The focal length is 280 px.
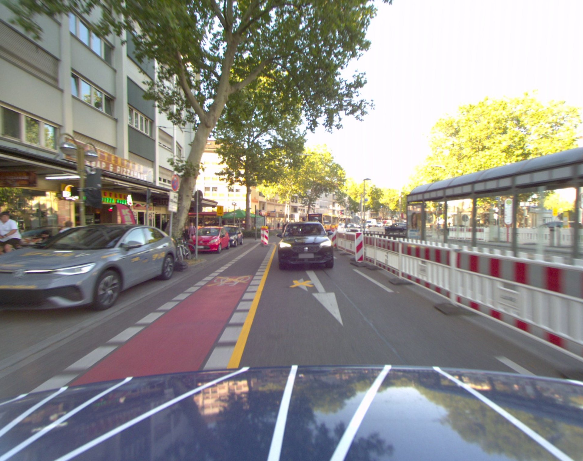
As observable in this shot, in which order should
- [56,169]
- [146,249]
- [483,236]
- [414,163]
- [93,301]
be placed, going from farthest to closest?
[414,163] → [483,236] → [56,169] → [146,249] → [93,301]

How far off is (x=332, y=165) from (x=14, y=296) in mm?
60033

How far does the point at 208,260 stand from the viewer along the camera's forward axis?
1322 cm

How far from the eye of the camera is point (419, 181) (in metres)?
69.3

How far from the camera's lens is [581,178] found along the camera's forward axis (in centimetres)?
515

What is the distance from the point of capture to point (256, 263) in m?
11.9

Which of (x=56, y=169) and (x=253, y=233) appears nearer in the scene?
(x=56, y=169)

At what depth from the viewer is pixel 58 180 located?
1088 cm

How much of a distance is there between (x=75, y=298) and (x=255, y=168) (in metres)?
26.8

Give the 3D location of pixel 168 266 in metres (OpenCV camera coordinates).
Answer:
(-3.52, 1.04, 8.01)

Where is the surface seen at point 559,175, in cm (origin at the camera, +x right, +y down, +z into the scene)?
(547, -113, 553)

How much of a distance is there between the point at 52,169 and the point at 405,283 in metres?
11.2

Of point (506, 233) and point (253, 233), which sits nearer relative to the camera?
point (506, 233)

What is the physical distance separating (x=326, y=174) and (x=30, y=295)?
54.6 metres

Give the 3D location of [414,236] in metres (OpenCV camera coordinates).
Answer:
(5.17, 0.27, 11.50)

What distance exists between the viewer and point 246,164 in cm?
2892

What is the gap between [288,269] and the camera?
9079 millimetres

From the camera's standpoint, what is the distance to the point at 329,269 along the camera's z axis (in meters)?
9.77

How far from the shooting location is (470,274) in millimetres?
4058

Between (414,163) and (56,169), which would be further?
(414,163)

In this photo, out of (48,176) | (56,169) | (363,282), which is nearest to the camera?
(363,282)

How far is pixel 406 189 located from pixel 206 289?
79775mm

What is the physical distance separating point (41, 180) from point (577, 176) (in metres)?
16.3
